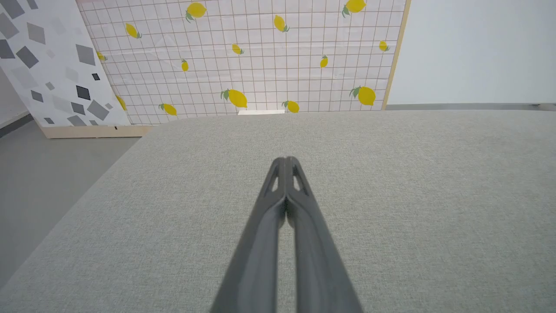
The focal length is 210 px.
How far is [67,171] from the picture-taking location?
0.931 meters

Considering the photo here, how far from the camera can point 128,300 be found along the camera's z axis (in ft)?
0.627

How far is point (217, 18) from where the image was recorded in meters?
0.796

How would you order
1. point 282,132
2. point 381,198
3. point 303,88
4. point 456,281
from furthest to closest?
1. point 303,88
2. point 282,132
3. point 381,198
4. point 456,281

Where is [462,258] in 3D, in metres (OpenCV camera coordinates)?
(0.185, 0.110, 0.201)

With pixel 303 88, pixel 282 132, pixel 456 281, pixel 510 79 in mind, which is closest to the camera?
pixel 456 281

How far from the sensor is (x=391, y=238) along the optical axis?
22.1cm

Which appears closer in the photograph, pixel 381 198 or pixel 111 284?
pixel 111 284

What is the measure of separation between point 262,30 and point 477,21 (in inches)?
39.35

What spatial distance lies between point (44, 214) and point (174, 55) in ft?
2.562

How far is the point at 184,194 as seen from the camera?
0.950 feet

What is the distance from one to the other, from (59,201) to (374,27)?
139.0 cm

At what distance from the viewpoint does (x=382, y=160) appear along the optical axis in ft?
1.044

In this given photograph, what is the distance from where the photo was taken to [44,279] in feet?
0.701

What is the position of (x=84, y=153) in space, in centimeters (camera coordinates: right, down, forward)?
(-96.6, 2.6, 103.8)

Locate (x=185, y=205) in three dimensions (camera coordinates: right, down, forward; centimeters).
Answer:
(-11.7, 7.4, 27.3)

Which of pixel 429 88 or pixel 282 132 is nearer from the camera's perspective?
pixel 282 132

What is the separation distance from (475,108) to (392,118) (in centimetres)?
115.8

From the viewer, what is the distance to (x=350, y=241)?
8.73 inches

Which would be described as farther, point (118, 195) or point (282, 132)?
point (282, 132)

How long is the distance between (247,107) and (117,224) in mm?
797

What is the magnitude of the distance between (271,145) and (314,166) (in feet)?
0.291

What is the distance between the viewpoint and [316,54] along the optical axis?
0.862m
